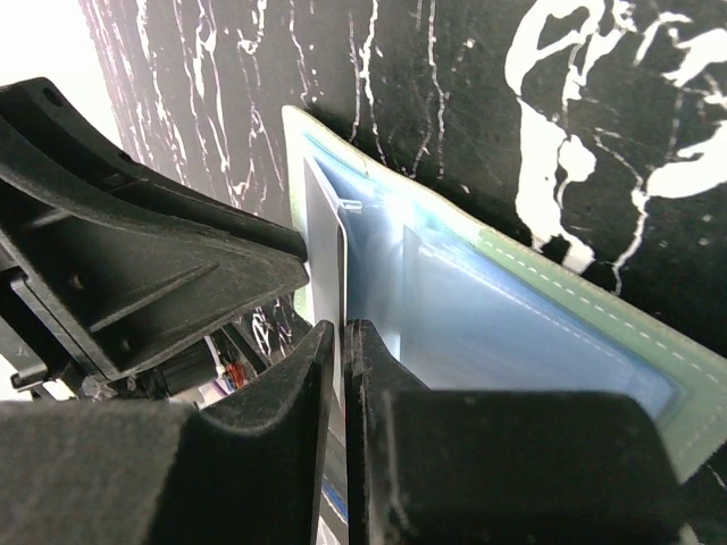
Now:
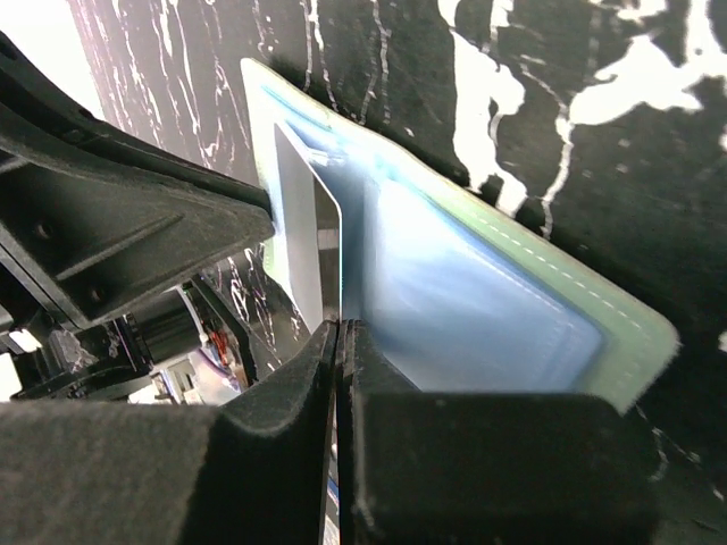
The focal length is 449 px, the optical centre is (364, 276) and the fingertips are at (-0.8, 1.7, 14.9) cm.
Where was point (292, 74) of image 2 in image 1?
[337, 124]
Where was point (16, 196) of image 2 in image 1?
[53, 248]
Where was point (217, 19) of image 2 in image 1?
[257, 68]
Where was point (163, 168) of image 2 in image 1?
[198, 214]
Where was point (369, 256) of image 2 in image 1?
[407, 297]
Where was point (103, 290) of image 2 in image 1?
[134, 339]
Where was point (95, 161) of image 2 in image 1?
[136, 212]
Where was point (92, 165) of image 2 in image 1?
[132, 216]
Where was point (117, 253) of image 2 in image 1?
[151, 303]
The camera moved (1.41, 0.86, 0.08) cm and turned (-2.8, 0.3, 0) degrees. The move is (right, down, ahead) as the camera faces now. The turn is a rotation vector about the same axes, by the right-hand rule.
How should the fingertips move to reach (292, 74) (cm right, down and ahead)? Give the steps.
Same point in image 1: (337, 124)
Lens distortion: small
Corrected for the turn = (337, 124) rotated by (2.8, -0.3, 0) degrees = (334, 99)
Shift in x = 334 - 292 = 42 px
Pixels from centre = 334 - 364 = -30 px
Depth = (focal length * move right - pixels from centre * move ahead) / shift = (449 * 1.41 - (-30) * 0.08) / 42 = (633.09 - (-2.4)) / 42 = 635.49 / 42 = 15.1 cm
Right of the camera = (x - centre x) * depth / focal length = (292 - 364) * 15.1 / 449 = -2.4 cm
Down from the camera = (y - centre y) * depth / focal length = (74 - 276) * 15.1 / 449 = -6.8 cm
From the fingertips = (right, down, depth) - fingertips = (-2.4, -6.8, 15.1) - (-0.8, 1.7, 14.9) = (-1.6, -8.5, 0.2) cm
Between the fingers? no
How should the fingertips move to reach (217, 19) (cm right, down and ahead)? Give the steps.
Same point in image 1: (257, 68)
Lens distortion: small
Corrected for the turn = (257, 68) rotated by (2.8, -0.3, 0) degrees = (252, 40)
Shift in x = 252 - 217 = 35 px
Pixels from centre = 252 - 364 = -112 px
Depth = (focal length * move right - pixels from centre * move ahead) / shift = (449 * 1.41 - (-112) * 0.08) / 35 = (633.09 - (-8.96)) / 35 = 642.05 / 35 = 18.3 cm
Right of the camera ≈ -6.1 cm
Down from the camera ≈ -10.6 cm
From the fingertips = (right, down, depth) - fingertips = (-6.1, -10.6, 18.3) - (-0.8, 1.7, 14.9) = (-5.3, -12.3, 3.4) cm
Between the fingers? no
